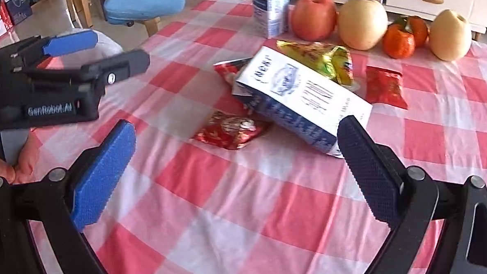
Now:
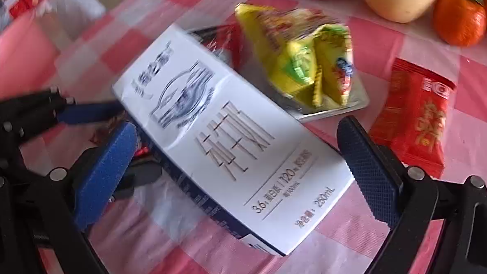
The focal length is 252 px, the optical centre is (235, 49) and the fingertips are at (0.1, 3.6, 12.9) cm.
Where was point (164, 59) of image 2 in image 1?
[267, 63]
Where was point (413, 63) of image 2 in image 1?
[377, 67]
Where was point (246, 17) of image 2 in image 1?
[286, 48]
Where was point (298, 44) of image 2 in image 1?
[327, 56]
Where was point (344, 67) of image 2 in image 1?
[348, 66]
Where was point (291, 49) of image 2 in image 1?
[324, 59]
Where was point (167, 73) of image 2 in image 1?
[272, 70]
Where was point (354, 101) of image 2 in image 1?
[352, 86]
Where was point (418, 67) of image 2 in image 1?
[380, 68]
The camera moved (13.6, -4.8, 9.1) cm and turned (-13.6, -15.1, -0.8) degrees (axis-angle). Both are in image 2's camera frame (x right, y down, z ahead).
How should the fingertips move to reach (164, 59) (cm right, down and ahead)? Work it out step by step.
Same point in image 1: (267, 63)
Lens distortion: small
Corrected for the turn = (267, 63) rotated by (13.6, 15.1, 0.8) degrees = (340, 2)
Shift in x = 340 − 164 = 176 px
Pixels from centre = 340 − 235 = 105 px
Depth = (focal length × move right − pixels from centre × move ahead) ÷ shift = (252 × 13.6 − 105 × 9.1) ÷ 176 = (3427.2 − 955.5) ÷ 176 = 2471.7 ÷ 176 = 14.0 cm
Right of the camera ≈ -4.1 cm
Down from the camera ≈ 0.5 cm
From the fingertips = (right, down, depth) − fingertips = (-4.1, 0.5, 14.0) − (0.1, 3.6, 12.9) = (-4.2, -3.1, 1.1) cm
Between the fingers? no
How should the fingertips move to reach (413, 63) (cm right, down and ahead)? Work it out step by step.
Same point in image 1: (377, 67)
Lens distortion: large, but it has little effect on this depth
Corrected for the turn = (377, 67) rotated by (13.6, 15.1, 0.8) degrees = (485, 7)
Shift in x = 485 − 413 = 72 px
Pixels from centre = 485 − 235 = 250 px
Depth = (focal length × move right − pixels from centre × move ahead) ÷ shift = (252 × 13.6 − 250 × 9.1) ÷ 72 = (3427.2 − 2275) ÷ 72 = 1152.2 ÷ 72 = 16.0 cm
Right of the camera ≈ 13.7 cm
Down from the camera ≈ 1.1 cm
From the fingertips = (right, down, depth) − fingertips = (13.7, 1.1, 16.0) − (0.1, 3.6, 12.9) = (13.6, -2.5, 3.1) cm
Between the fingers? no
